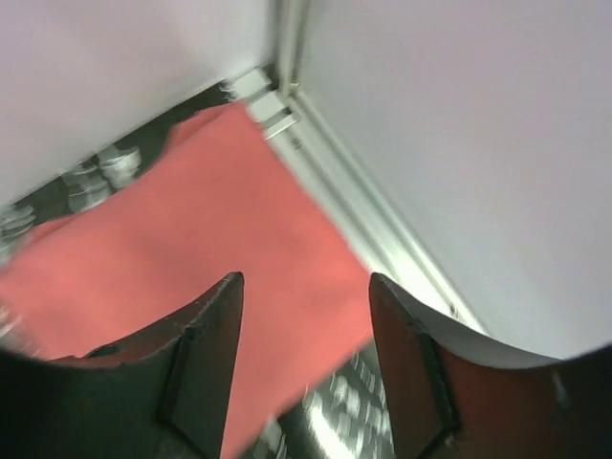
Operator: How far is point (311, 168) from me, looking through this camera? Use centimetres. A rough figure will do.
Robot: Somewhere near 36 cm.
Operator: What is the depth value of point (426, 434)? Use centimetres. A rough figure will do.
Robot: 8 cm from the camera.
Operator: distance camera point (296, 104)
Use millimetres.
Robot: About 374 mm.
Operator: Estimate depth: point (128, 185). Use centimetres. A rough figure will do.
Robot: The camera is 33 cm from point (128, 185).
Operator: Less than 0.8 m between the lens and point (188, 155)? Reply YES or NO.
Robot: YES
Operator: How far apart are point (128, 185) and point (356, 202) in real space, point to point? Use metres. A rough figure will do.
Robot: approx 0.21 m
